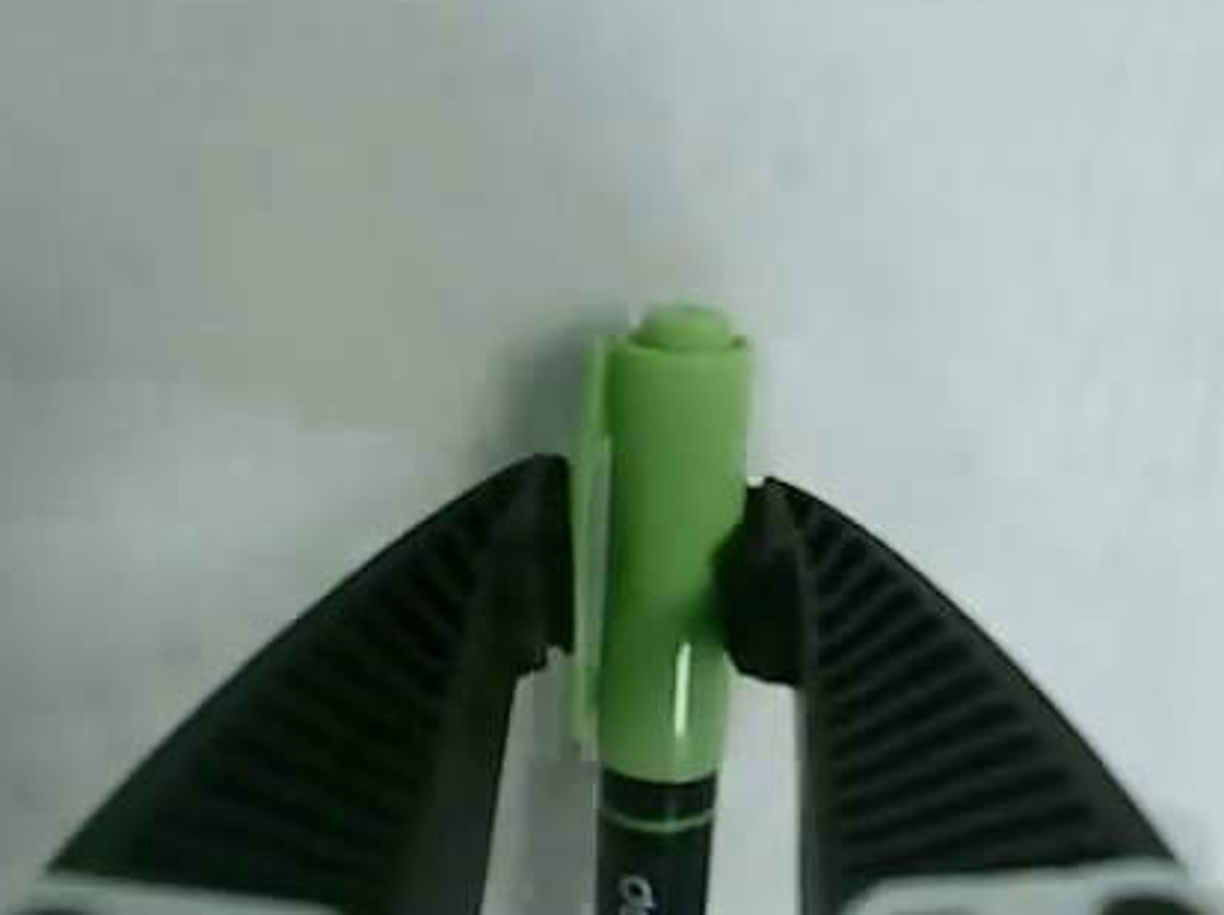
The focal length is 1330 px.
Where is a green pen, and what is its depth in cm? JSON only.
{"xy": [665, 395], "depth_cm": 12.9}
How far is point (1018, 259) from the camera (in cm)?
14.8
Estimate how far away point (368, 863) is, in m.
0.09
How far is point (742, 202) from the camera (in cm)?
14.4
